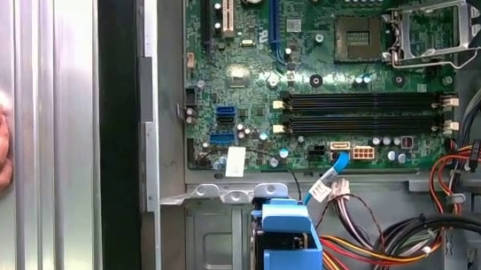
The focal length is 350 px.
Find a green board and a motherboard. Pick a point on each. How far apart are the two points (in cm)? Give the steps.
Green board: at (229, 73), depth: about 31.9 cm
Motherboard: at (295, 82), depth: about 31.8 cm
Difference in the image plane: about 6.0 cm
Depth difference = 31.9 - 31.8 = 0.1 cm
Total distance = sqrt(difference in the image plane^2 + depth difference^2) = sqrt(6.0^2 + 0.1^2) = 6.0 cm
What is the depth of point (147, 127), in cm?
17.2
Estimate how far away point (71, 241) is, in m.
0.348
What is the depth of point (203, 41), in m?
0.317
